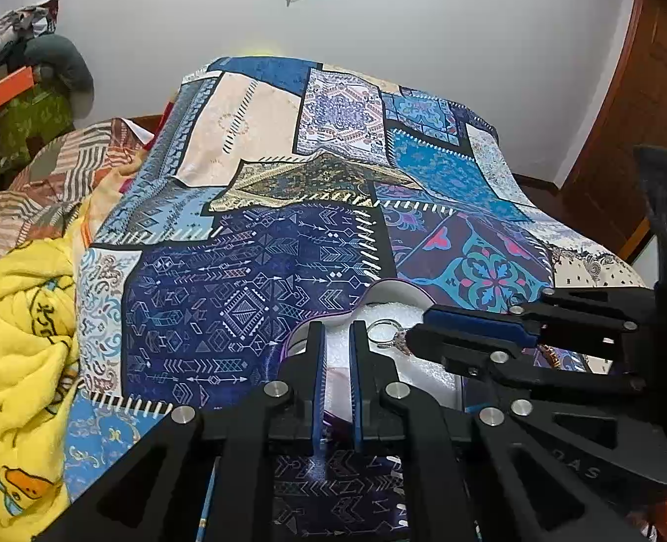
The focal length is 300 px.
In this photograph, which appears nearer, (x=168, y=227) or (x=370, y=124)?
(x=168, y=227)

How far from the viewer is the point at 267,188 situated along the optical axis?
0.334 m

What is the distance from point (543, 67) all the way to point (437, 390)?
6.312ft

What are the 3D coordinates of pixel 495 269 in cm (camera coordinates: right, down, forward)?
(14.4, 0.0, 24.4)

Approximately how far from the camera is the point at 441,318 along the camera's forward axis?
14.2 cm

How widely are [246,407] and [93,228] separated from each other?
1.140ft

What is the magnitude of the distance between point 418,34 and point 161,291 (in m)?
1.454

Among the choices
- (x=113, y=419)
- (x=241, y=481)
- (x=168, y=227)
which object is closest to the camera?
(x=241, y=481)

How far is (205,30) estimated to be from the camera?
892 millimetres

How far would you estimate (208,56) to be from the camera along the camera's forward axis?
0.990 m

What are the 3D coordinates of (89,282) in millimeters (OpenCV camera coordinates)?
(-219, 14, 207)

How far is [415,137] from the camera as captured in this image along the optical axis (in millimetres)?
562

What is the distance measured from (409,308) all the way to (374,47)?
1359 mm

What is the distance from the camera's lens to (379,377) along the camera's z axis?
0.089 metres

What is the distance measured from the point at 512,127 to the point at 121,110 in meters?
2.165

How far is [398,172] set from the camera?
1.324 ft

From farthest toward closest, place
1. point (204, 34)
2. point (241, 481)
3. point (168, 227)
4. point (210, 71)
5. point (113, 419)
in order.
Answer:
point (204, 34) > point (210, 71) > point (168, 227) > point (113, 419) > point (241, 481)

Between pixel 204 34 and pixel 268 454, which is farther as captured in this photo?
pixel 204 34

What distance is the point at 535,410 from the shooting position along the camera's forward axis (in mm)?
72

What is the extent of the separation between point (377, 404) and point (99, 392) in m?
0.233

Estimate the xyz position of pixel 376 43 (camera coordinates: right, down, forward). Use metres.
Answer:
(0.186, -1.006, 1.056)

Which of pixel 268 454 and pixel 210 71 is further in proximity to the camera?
pixel 210 71

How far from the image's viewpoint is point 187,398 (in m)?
0.170
